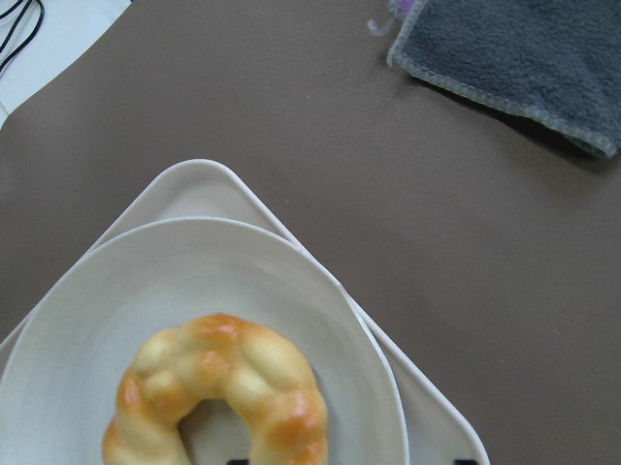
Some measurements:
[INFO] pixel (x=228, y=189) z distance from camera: 242 millimeters
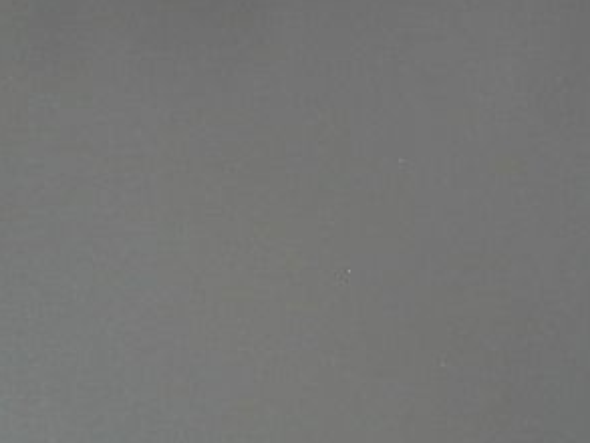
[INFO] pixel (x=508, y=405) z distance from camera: 363 millimeters
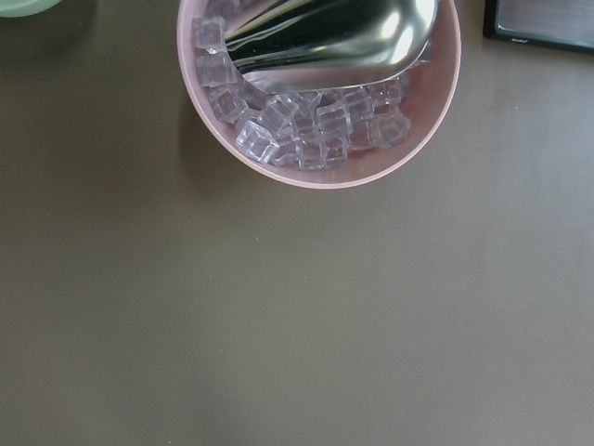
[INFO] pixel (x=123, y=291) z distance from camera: 372 millimeters
